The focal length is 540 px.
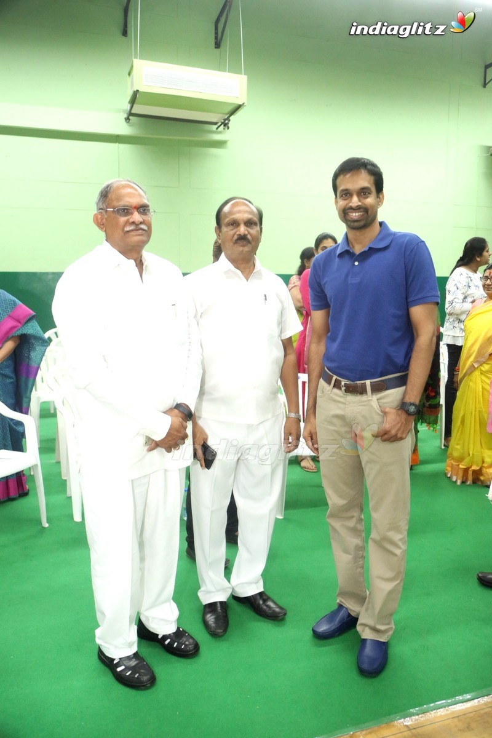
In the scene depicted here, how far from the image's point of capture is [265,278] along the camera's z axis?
2088 millimetres

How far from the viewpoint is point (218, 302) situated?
6.52 ft

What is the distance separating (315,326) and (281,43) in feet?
18.4

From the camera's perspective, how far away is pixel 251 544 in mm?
2152

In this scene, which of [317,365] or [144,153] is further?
[144,153]

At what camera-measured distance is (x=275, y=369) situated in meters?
2.07

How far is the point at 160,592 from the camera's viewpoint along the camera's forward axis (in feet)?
6.25

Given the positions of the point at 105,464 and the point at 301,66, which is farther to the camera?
the point at 301,66

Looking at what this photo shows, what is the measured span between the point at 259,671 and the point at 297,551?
908 millimetres

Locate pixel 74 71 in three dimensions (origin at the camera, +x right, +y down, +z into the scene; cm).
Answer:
(-180, -313, 563)

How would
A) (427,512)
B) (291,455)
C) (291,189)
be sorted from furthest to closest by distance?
(291,189) → (291,455) → (427,512)

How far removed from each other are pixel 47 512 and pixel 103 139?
4.34 metres

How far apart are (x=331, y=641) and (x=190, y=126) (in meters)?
5.62

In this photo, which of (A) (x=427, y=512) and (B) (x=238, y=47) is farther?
(B) (x=238, y=47)

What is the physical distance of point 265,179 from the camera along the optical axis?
255 inches

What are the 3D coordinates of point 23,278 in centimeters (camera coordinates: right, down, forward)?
(-240, -97, 579)

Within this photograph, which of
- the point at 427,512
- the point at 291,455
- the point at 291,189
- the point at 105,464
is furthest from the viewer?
the point at 291,189

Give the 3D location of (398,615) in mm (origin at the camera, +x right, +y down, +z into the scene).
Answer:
(618, 1002, 2176)

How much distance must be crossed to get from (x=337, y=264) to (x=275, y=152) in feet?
16.8

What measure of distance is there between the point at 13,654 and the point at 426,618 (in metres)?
1.58

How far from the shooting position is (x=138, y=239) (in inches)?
67.8

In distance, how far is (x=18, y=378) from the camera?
10.9 feet

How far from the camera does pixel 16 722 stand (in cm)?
162
